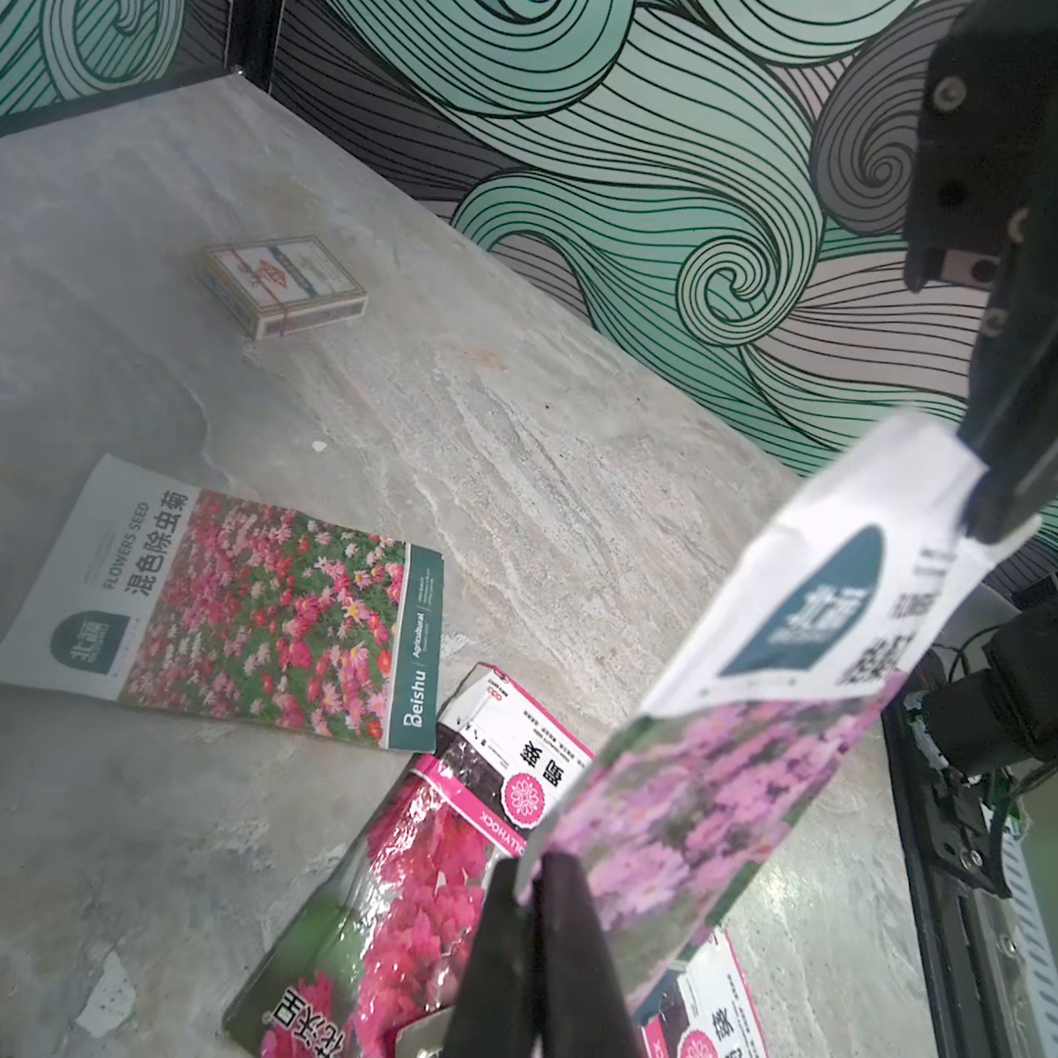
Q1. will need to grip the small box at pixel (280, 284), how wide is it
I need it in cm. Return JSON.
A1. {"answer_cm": 8.8}

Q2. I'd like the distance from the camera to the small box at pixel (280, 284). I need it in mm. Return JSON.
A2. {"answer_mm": 376}

